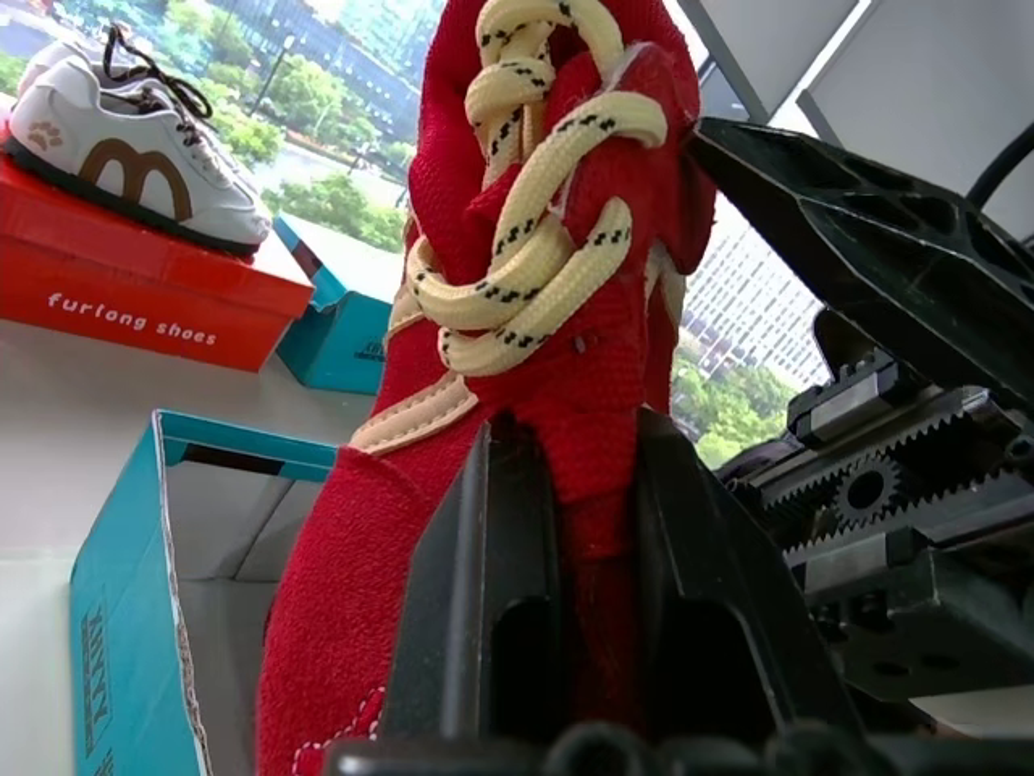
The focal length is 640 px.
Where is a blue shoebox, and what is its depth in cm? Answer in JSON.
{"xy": [332, 348], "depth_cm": 51.4}
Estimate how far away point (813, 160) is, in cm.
9.8
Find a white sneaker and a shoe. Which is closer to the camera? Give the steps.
White sneaker: pixel (73, 128), depth ≈ 35.9 cm
Shoe: pixel (561, 225), depth ≈ 7.8 cm
Depths: 7.8 < 35.9
Closer: shoe
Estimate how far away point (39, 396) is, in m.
0.347
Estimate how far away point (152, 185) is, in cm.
39.5
